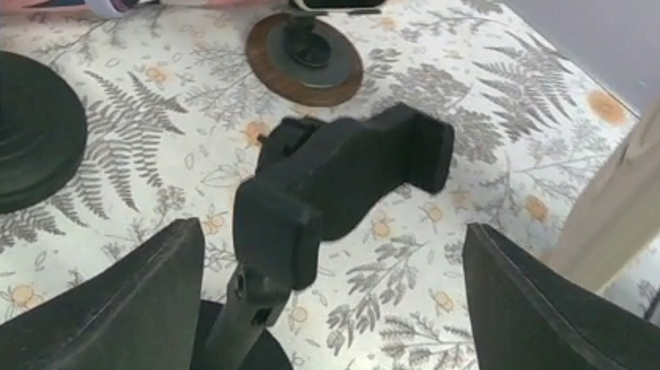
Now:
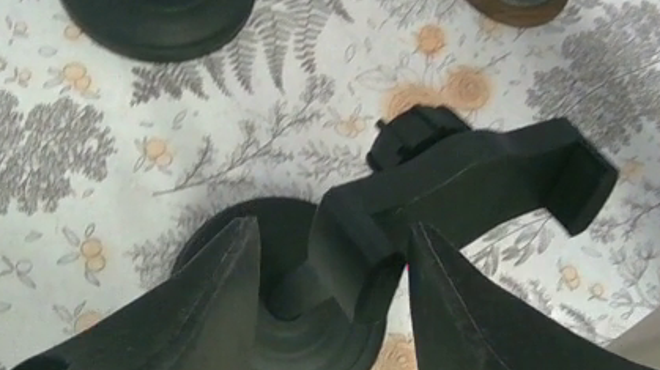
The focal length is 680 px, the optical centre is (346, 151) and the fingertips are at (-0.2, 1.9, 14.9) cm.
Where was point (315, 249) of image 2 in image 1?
[243, 240]
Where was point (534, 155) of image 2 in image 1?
[388, 128]
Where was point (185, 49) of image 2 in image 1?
[30, 191]
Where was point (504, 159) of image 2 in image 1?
[368, 133]
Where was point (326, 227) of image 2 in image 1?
[249, 212]
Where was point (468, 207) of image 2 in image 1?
[354, 176]
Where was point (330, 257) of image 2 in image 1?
[258, 237]
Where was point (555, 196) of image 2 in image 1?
[412, 170]
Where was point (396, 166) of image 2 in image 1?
[285, 157]
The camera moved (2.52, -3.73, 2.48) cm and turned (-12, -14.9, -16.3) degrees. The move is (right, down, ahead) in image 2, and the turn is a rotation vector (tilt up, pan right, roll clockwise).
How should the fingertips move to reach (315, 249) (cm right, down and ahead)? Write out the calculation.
In image 1: (243, 240)
Lens distortion: small
Without the rotation = (243, 240) rotated by (12, 14.9, 16.3) degrees = (419, 91)
Disparity in y = 91 − 249 = -158 px
Pixels from centre = 91 − 151 = -60 px
Depth = (focal length × move down − pixels from centre × move ahead) ÷ disparity = (680 × (-3.73) − (-60) × 2.48) ÷ (-158) = (-2536.4 − (-148.8)) ÷ (-158) = -2387.6 ÷ (-158) = 15.1 cm
Right of the camera = (x − centre x) × depth ÷ focal length = (315 − 346) × 15.1 ÷ 680 = -0.7 cm
Down from the camera = (y − centre y) × depth ÷ focal length = (249 − 151) × 15.1 ÷ 680 = 2.2 cm
From the fingertips = (right, down, depth) − fingertips = (-0.7, 2.2, 15.1) − (-0.2, 1.9, 14.9) = (-0.5, 0.3, 0.2) cm
Would closing now pinch that exact spot? yes
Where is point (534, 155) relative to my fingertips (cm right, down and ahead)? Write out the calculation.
In image 1: (388, 128)
Lens distortion: small
Without the rotation = (388, 128) rotated by (12, 14.9, 16.3) degrees = (601, 19)
Disparity in y = 19 − 155 = -136 px
Pixels from centre = 19 − 151 = -132 px
Depth = (focal length × move down − pixels from centre × move ahead) ÷ disparity = (680 × (-3.73) − (-132) × 2.48) ÷ (-136) = (-2536.4 − (-327.36)) ÷ (-136) = -2209.04 ÷ (-136) = 16.2 cm
Right of the camera = (x − centre x) × depth ÷ focal length = (534 − 346) × 16.2 ÷ 680 = 4.5 cm
Down from the camera = (y − centre y) × depth ÷ focal length = (155 − 151) × 16.2 ÷ 680 = 0.1 cm
From the fingertips = (right, down, depth) − fingertips = (4.5, 0.1, 16.2) − (-0.2, 1.9, 14.9) = (4.7, -1.8, 1.3) cm
Would closing now pinch that exact spot? no
